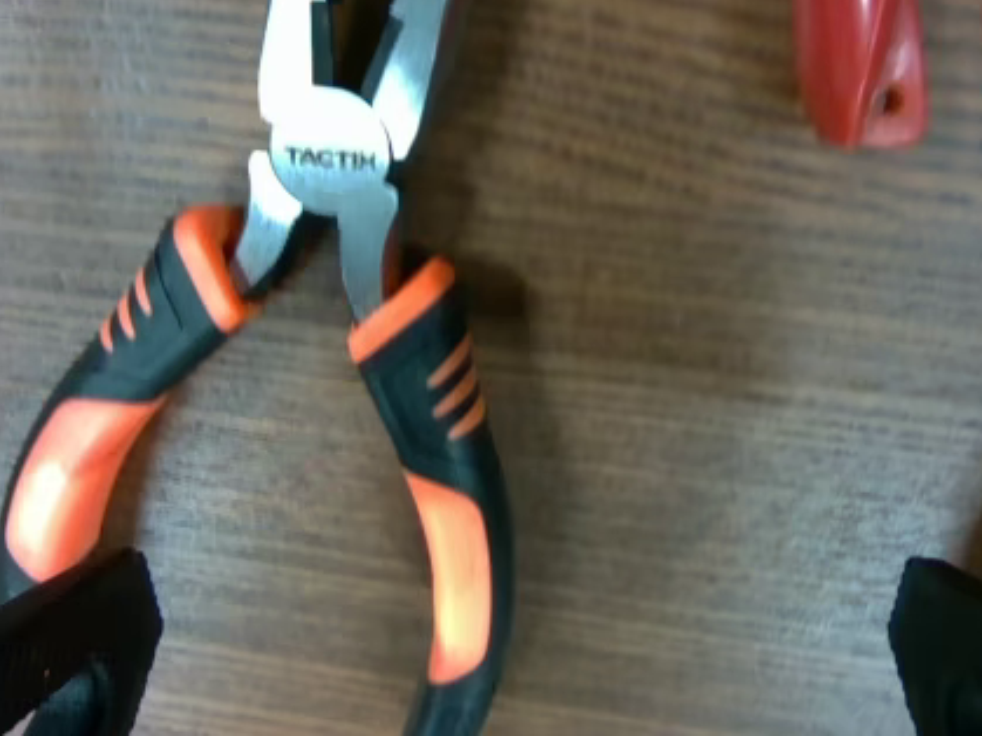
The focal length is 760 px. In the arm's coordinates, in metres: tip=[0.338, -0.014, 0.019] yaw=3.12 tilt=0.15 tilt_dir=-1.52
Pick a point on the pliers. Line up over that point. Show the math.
Pliers: pixel (345, 134)
Spot straight below the gripper: (523, 498)
Offset right in the image ≈ -0.023 m
Offset up in the image ≈ 0.055 m
Image right, in the arm's axes = (cos(yaw), sin(yaw)) = (cos(3.12), sin(3.12)) = (-1.000, 0.022)
Image up, in the arm's axes = (-sin(yaw), cos(yaw)) = (-0.022, -1.000)
Move = offset right × image right + offset up × image up = -0.023 × (-1.000, 0.022) + 0.055 × (-0.022, -1.000) = (0.022, -0.056) m
Goal = tip + move = (0.338, -0.014) + (0.022, -0.056) = (0.360, -0.070) m
Length of the move = √(0.022² + (-0.056)²) = 0.060 m
Already lined up (within 0.02 m)? 0.060 ≥ 0.02, so no
